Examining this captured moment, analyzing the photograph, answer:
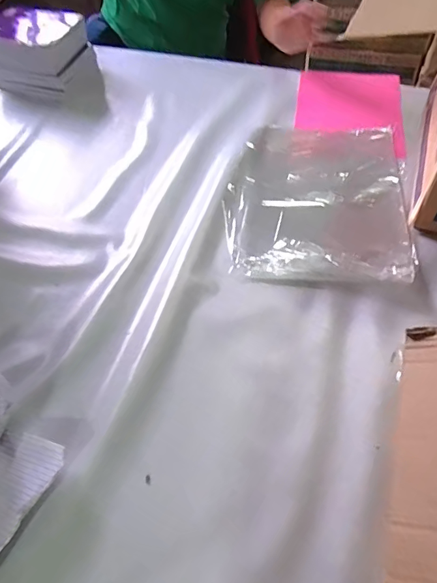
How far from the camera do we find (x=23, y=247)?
75.9cm

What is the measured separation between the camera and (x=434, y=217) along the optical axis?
0.661m

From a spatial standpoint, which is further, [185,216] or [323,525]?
[185,216]

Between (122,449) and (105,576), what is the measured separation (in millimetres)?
130

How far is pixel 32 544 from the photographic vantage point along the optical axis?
471 millimetres

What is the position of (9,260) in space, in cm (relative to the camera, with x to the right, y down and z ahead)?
(-35.9, -5.3, 74.3)

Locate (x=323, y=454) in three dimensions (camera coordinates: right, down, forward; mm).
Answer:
(124, 194, 513)

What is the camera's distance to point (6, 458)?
523mm

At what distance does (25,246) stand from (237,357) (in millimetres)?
428

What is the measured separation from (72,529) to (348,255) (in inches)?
20.08

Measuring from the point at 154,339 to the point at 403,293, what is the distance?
1.170 feet

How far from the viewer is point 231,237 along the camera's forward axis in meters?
0.713

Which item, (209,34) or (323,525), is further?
(209,34)

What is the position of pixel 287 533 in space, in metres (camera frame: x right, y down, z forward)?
(0.075, 0.261, 0.467)

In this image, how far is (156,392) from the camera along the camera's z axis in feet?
1.854

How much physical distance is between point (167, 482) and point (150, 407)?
9.2cm

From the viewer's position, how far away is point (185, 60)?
3.343 feet

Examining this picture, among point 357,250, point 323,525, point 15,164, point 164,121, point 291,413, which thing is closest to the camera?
point 323,525

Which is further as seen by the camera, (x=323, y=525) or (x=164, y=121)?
(x=164, y=121)

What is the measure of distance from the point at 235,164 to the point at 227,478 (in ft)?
1.816

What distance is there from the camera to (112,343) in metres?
0.599

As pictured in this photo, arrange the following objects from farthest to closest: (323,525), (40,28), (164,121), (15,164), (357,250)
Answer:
(40,28)
(164,121)
(15,164)
(357,250)
(323,525)

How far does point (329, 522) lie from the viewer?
1.538ft
